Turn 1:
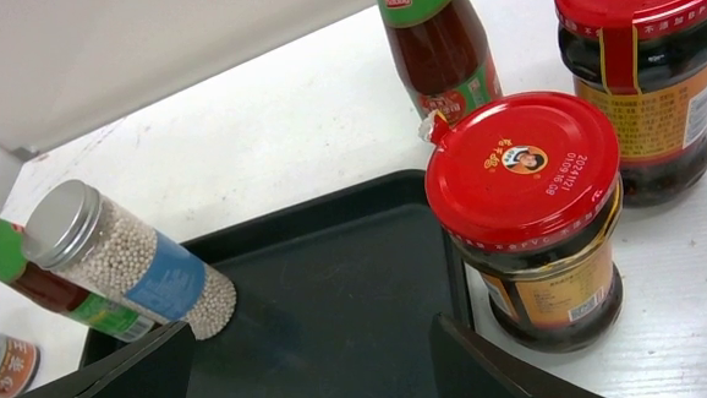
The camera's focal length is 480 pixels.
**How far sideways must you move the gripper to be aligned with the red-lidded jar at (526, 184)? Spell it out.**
seven centimetres to the right

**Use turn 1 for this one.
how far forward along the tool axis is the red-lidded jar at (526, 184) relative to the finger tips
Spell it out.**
five centimetres

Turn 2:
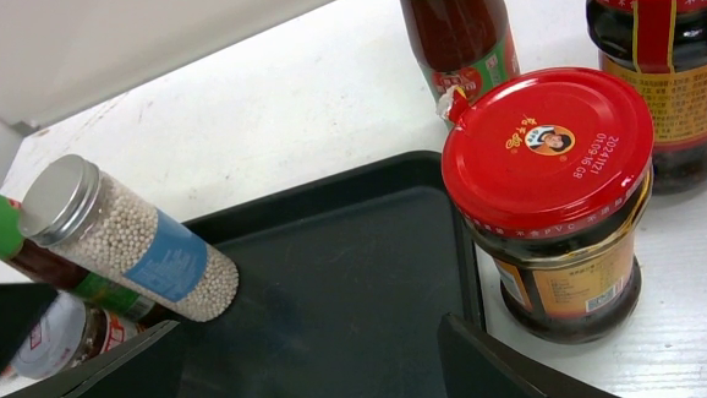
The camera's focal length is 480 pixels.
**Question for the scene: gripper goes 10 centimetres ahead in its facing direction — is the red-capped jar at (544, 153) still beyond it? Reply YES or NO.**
NO

